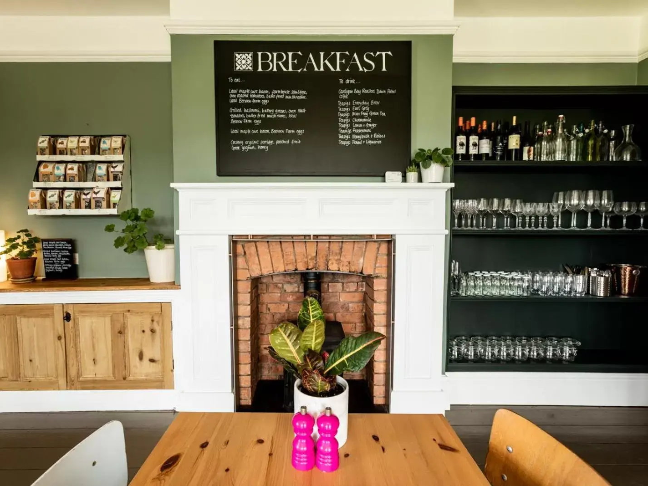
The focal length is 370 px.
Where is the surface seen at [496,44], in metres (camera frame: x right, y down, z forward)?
(1.27, -1.47, 2.82)

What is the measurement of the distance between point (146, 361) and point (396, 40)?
266 cm

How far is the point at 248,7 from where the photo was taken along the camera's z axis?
7.61 ft

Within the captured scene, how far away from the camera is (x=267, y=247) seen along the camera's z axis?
2450mm

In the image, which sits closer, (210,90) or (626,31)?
(210,90)

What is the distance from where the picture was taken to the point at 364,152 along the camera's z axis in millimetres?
2422

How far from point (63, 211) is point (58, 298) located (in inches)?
26.6

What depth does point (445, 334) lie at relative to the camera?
2.56 meters

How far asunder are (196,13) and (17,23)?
1.52 metres

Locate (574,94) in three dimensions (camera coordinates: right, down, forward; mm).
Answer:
(1670, -995, 2554)

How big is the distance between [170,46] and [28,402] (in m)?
2.67

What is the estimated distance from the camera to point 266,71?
2374 millimetres

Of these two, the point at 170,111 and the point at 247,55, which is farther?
the point at 170,111

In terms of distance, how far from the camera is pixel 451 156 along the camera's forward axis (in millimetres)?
2505

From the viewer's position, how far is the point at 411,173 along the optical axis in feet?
7.72

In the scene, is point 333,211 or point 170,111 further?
point 170,111

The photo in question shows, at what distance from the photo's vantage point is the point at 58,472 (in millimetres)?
842

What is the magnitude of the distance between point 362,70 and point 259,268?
1.44 metres

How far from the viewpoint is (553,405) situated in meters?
2.70

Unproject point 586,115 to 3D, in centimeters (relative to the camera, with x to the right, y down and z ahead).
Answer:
(200, -97, 292)

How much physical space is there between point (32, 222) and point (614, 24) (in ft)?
15.2
